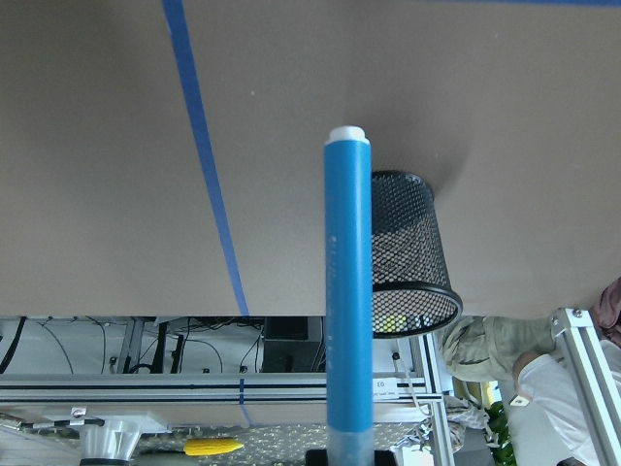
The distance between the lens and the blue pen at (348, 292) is 5.0 inches.
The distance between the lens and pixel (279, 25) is 9.1 inches.
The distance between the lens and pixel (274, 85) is 10.3 inches.
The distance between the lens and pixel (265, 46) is 9.5 inches.
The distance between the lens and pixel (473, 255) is 17.1 inches.
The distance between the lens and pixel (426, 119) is 11.2 inches.
